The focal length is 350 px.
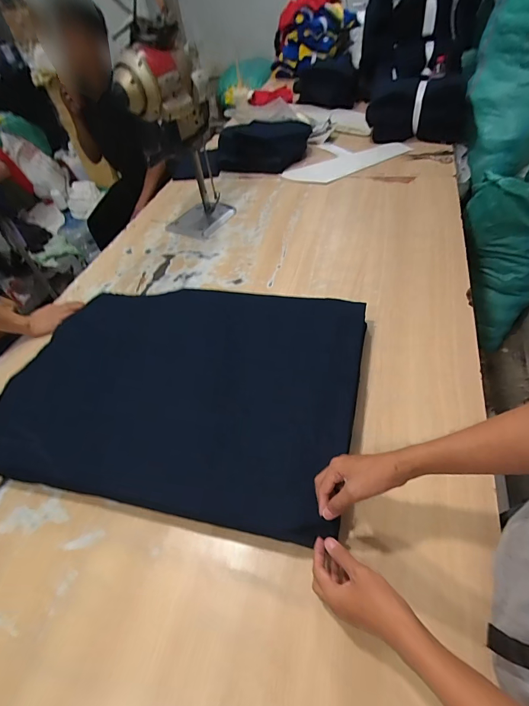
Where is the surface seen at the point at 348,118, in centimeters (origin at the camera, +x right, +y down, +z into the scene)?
(43.0, -118.4, 184.5)

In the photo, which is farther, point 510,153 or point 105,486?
point 510,153

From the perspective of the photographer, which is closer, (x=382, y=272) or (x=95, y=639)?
(x=95, y=639)

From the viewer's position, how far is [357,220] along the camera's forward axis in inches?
47.57

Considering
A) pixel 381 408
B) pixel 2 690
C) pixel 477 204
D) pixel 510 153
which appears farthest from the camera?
pixel 510 153

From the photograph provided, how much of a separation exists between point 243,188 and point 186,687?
156.6 centimetres

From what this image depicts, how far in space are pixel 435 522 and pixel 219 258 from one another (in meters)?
0.946

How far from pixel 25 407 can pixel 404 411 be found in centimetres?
82.4

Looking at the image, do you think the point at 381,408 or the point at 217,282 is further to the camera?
the point at 217,282

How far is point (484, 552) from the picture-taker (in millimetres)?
515

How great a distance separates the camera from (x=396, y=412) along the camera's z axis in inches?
28.18

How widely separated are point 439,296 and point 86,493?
957 millimetres

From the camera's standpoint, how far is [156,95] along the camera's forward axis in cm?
99.0

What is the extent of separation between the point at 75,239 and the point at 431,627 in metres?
2.657

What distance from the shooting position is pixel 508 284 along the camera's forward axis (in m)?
1.559

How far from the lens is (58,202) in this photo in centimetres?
237.6

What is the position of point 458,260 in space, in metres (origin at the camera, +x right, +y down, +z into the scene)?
(0.562, -0.262, 1.005)

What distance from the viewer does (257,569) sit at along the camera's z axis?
54.7cm

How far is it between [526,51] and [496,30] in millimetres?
144

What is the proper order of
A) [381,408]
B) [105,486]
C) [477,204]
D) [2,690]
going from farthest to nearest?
[477,204] > [381,408] > [105,486] > [2,690]

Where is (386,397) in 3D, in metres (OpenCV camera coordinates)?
(0.270, 0.101, 0.750)

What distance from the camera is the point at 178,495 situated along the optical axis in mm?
633

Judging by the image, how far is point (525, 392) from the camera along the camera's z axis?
58.71 inches
